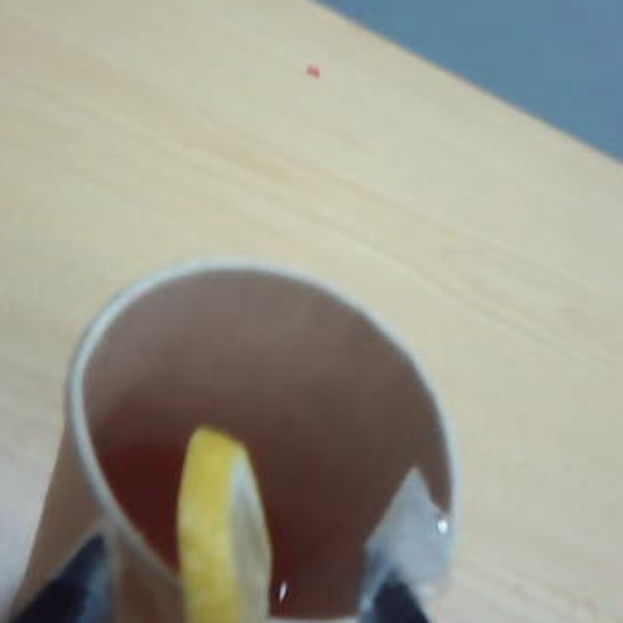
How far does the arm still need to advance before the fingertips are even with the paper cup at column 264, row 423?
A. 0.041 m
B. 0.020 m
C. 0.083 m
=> C. 0.083 m
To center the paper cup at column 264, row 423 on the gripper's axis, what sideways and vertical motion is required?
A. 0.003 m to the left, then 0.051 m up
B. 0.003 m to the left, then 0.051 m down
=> B. 0.003 m to the left, then 0.051 m down
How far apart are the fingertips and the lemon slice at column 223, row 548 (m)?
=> 0.003 m
